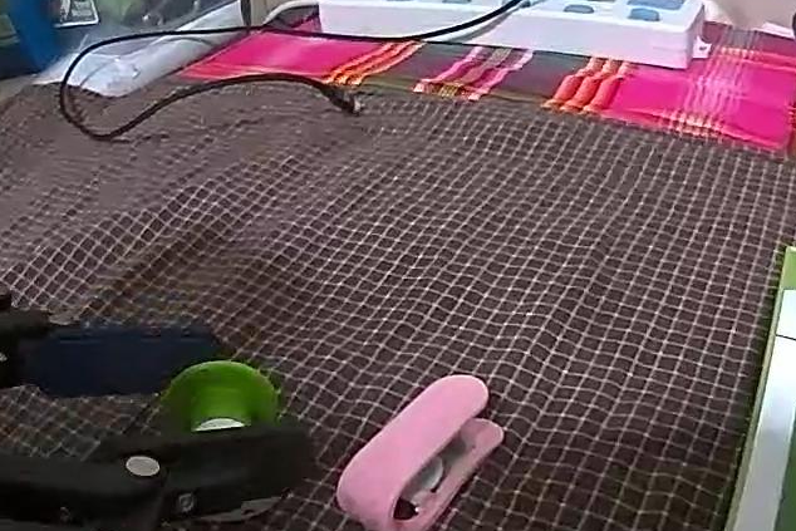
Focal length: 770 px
Operator: how far apart the white power strip at (x=516, y=6) and the spool at (x=220, y=388)
Measure in mm.
Robot: About 350 millimetres.
Operator: Give your best guess for how wide the stapler is. Measure in mm.
Robot: About 27 millimetres.
Operator: How much does the stapler measure along its longest side, in mm?
Robot: About 46 millimetres.
Operator: Which is further into the scene, the stapler or the white power strip?
Robot: The white power strip.
Operator: Estimate depth: the spool. Measure in mm.
Robot: About 208 millimetres.
